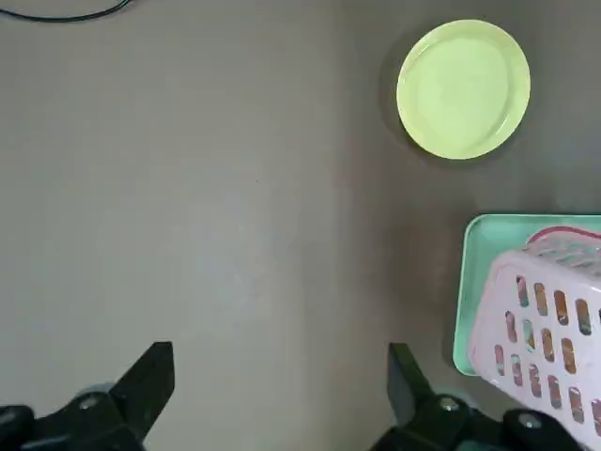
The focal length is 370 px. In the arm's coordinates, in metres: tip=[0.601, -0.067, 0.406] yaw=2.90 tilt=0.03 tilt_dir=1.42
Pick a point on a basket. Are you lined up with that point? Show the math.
Basket: at (535, 340)
Where the gripper would land: (300, 221)
Gap right in the picture: about 0.249 m
Gap up in the picture: about -0.100 m
Picture right, in the arm's axes = (cos(yaw), sin(yaw)) = (cos(2.90), sin(2.90)) = (-0.971, 0.239)
Picture up, in the arm's axes = (-sin(yaw), cos(yaw)) = (-0.239, -0.971)
Move = gap right * picture right + gap up * picture up = 0.249 * (-0.971, 0.239) + (-0.100) * (-0.239, -0.971) = (-0.218, 0.157) m
Target = tip + move = (0.601, -0.067) + (-0.218, 0.157) = (0.383, 0.090) m
Distance to move = sqrt((-0.218)^2 + 0.157^2) = 0.269 m
Lined up (within 0.02 m)? 0.269 >= 0.02, so no
